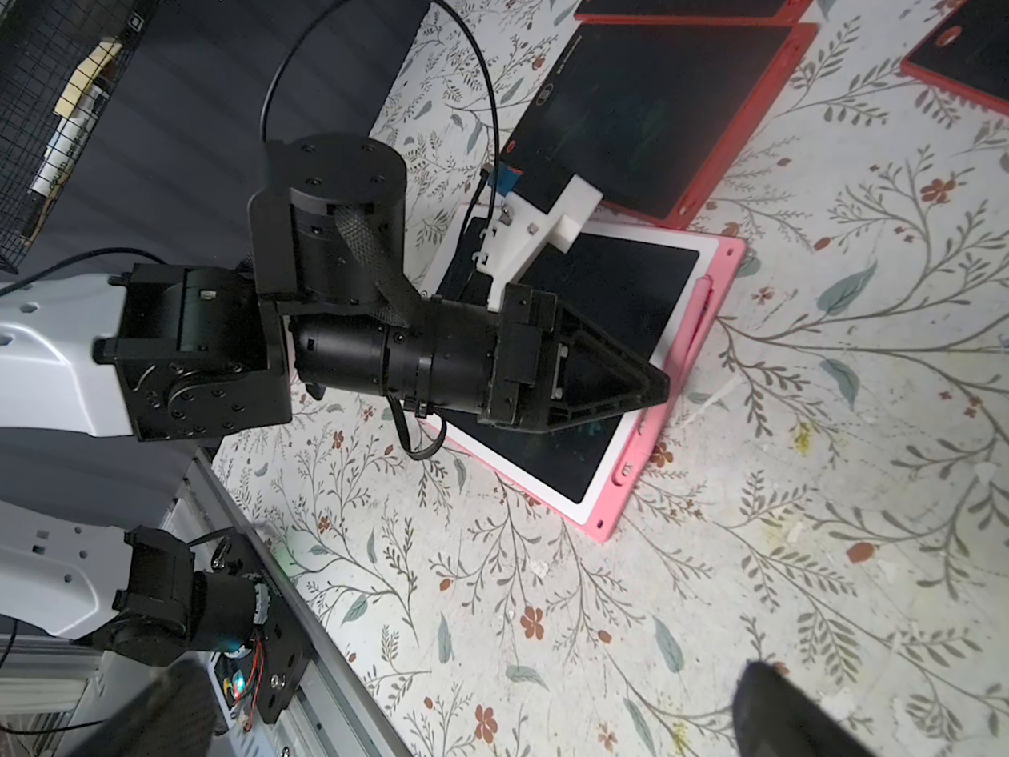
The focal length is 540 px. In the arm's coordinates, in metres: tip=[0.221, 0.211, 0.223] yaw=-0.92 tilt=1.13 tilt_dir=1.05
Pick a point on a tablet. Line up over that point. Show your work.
Tablet: at (630, 276)
Spot straight below the gripper: (779, 711)
Offset right in the picture ≈ -0.031 m
Offset up in the picture ≈ 0.238 m
Picture right, in the arm's axes = (cos(yaw), sin(yaw)) = (cos(-0.92), sin(-0.92)) = (0.606, -0.796)
Picture up, in the arm's axes = (-sin(yaw), cos(yaw)) = (0.796, 0.606)
Move = offset right × picture right + offset up × picture up = -0.031 × (0.606, -0.796) + 0.238 × (0.796, 0.606) = (0.171, 0.169) m
Target = tip + move = (0.221, 0.211) + (0.171, 0.169) = (0.392, 0.380) m
Distance to move = √(0.171² + 0.169²) = 0.240 m
Lined up to begin with (within 0.02 m)? 0.240 ≥ 0.02, so no
